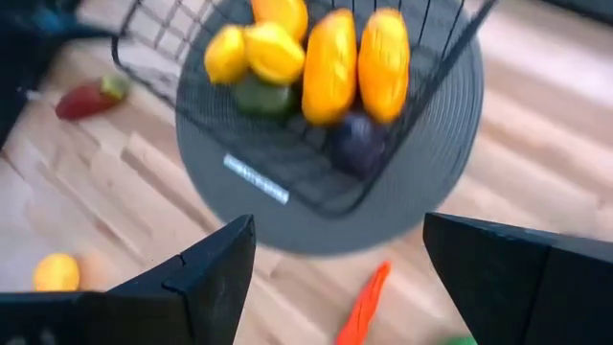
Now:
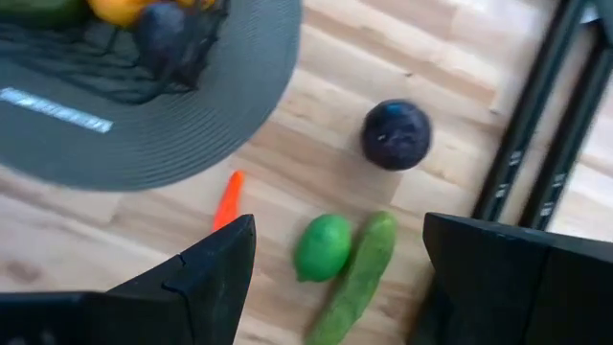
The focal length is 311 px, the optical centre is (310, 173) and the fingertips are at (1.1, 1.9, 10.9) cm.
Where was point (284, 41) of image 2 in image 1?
[456, 148]
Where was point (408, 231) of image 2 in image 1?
out of view
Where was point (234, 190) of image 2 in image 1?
[379, 278]
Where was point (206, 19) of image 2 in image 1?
[391, 139]
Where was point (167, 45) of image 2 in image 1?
[353, 151]
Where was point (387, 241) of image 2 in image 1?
out of view
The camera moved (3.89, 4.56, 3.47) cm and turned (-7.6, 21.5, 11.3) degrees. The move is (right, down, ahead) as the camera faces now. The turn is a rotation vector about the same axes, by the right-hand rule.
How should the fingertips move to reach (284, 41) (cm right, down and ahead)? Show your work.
Same point in image 1: (456, 148)
Lens distortion: small
Without the rotation = (456, 148) rotated by (7.6, -21.5, -11.3) degrees = (321, 94)
Parallax in y = 94 - 41 = 53 px
Pixels from centre = 94 - 173 = -79 px
Depth = (focal length * move down - pixels from centre * move ahead) / parallax = (311 * 4.56 - (-79) * 3.47) / 53 = (1418.16 - (-274.13)) / 53 = 1692.29 / 53 = 31.9 cm
Right of the camera = (x - centre x) * depth / focal length = (284 - 310) * 31.9 / 311 = -2.7 cm
Down from the camera = (y - centre y) * depth / focal length = (41 - 173) * 31.9 / 311 = -13.5 cm
From the fingertips = (right, down, depth) - fingertips = (-2.7, -13.5, 31.9) - (1.1, 1.9, 10.9) = (-3.8, -15.4, 21.0) cm
Is that point where the fingertips would close? no
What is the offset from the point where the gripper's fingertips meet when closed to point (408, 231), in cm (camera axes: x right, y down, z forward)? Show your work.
Same point in image 1: out of view, so can't triangulate
Depth ≈ 33.5 cm
Right of the camera = (x - centre x) * depth / focal length = (408 - 310) * 33.5 / 311 = 10.6 cm
Down from the camera = (y - centre y) * depth / focal length = (231 - 173) * 33.5 / 311 = 6.2 cm
From the fingertips = (right, down, depth) - fingertips = (10.6, 6.2, 33.5) - (1.1, 1.9, 10.9) = (9.5, 4.3, 22.6) cm
Is that point where the fingertips would close? no
